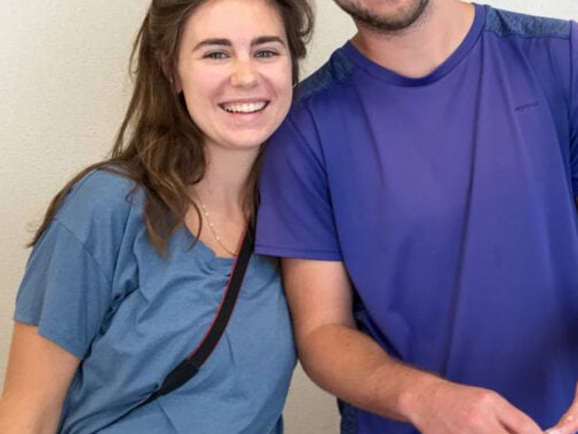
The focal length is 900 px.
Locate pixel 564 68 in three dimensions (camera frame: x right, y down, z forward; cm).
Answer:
(45, -24, 143)

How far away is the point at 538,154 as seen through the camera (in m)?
1.40

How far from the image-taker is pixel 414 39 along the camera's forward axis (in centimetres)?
144

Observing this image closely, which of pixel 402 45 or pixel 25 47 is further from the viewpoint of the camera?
pixel 25 47

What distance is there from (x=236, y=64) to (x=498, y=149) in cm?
43

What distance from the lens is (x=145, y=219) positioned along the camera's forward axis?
4.19ft

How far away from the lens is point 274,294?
1.39 metres

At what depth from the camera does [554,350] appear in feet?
4.59

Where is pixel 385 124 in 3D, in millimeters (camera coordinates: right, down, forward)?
(155, -149, 1433)

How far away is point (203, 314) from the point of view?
129 centimetres

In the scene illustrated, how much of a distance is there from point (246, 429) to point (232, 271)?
230mm

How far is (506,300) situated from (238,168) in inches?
18.5

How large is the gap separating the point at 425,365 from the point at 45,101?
0.93 metres

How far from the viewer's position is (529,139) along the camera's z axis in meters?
1.40

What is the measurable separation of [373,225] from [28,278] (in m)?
0.52

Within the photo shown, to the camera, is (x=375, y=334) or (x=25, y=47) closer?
(x=375, y=334)

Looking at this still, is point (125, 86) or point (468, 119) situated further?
point (125, 86)

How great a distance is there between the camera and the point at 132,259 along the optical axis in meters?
1.28

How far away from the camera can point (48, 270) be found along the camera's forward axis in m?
1.25

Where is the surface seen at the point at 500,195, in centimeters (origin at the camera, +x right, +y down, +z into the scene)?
(33, -3, 138)

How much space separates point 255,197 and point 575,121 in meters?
0.54
